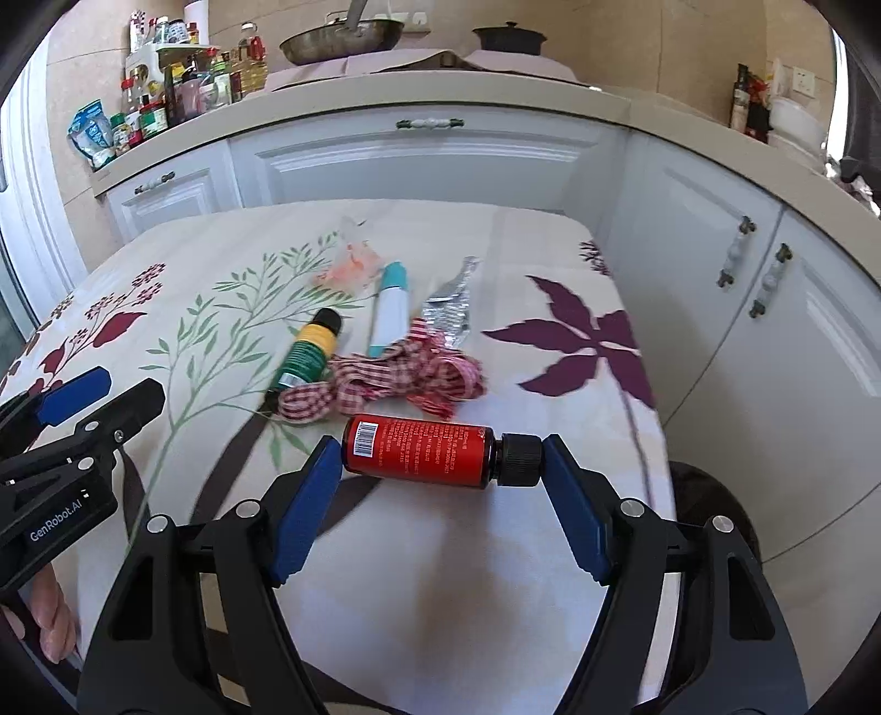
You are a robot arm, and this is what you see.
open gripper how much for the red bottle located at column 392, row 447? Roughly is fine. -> 2 centimeters.
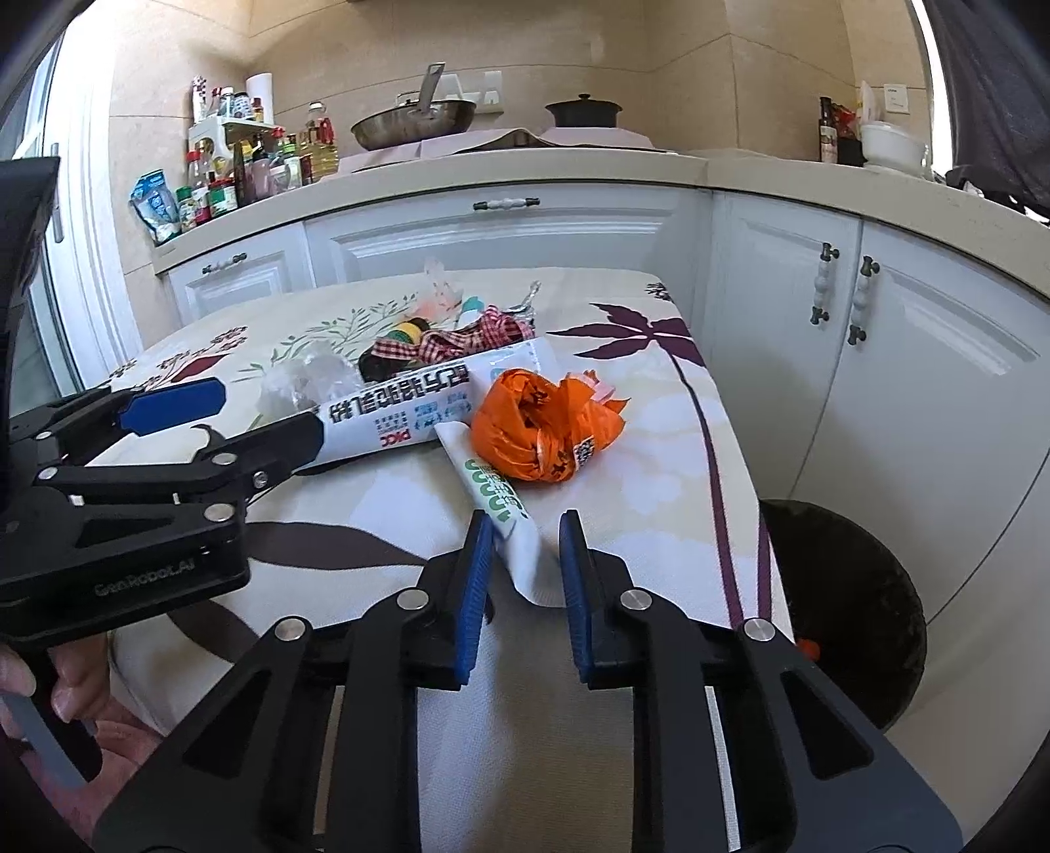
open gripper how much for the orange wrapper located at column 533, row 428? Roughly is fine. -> 3 centimeters.
